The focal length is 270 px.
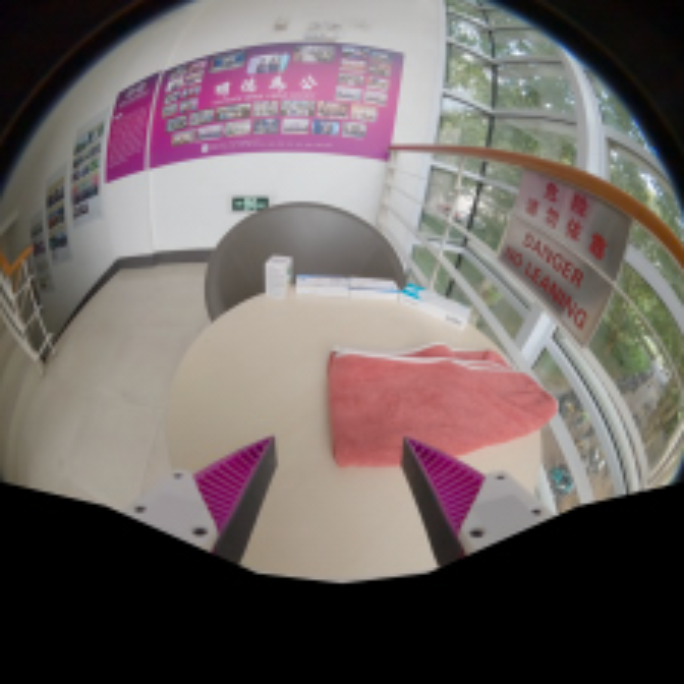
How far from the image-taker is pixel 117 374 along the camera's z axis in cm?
115.2

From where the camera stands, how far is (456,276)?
946mm

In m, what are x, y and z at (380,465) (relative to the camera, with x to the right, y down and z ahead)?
(0.042, 0.137, 0.271)

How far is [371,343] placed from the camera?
0.447m

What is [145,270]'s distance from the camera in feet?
7.014

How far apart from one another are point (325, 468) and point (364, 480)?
46 mm

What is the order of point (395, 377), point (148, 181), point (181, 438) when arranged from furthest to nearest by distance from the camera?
1. point (148, 181)
2. point (395, 377)
3. point (181, 438)

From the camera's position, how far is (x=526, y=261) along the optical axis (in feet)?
1.795

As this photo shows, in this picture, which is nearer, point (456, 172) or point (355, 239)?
point (355, 239)

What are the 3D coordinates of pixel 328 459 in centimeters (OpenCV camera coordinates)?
(-1.6, 13.3, 28.1)

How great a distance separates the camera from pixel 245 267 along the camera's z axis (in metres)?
0.997

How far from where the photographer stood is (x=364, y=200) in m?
2.053

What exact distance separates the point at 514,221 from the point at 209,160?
2.304 m

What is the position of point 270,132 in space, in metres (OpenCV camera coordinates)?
(-0.578, -1.668, 1.586)

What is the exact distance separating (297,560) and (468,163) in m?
2.812

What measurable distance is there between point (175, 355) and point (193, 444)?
1.360m

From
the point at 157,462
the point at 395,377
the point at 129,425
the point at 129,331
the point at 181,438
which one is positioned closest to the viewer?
the point at 181,438

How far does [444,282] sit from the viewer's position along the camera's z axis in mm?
2834

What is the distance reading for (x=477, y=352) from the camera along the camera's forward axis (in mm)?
453

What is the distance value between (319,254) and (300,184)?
126.3 cm

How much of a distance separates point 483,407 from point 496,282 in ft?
6.490

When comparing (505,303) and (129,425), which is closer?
(129,425)
